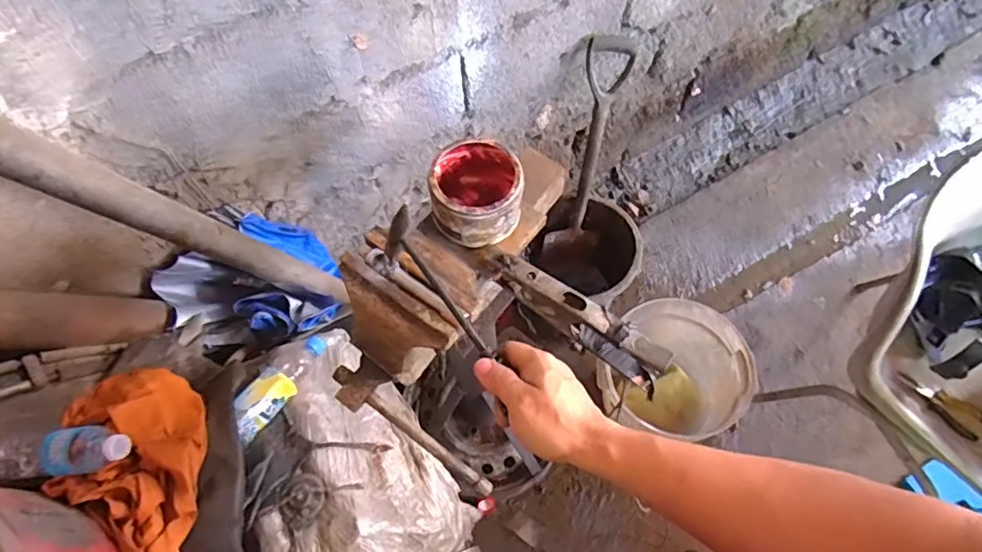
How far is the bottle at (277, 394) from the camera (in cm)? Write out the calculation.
Edge pixels: (236, 427), (325, 338)
Real span: about 21.0 cm
Span in pixels = sqrt((325 - 236)^2 + (427 - 338)^2) = 126 px
Focal length: about 570 px
Distance = focal length * real span / span in pixels = 570 * 21.0 / 126 = 95.0 cm
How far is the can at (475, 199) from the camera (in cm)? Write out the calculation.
Edge pixels: (475, 138), (475, 248)
Real span: about 12.9 cm
Span in pixels = 248 - 138 = 110 px
Distance = focal length * real span / span in pixels = 570 * 12.9 / 110 = 66.8 cm
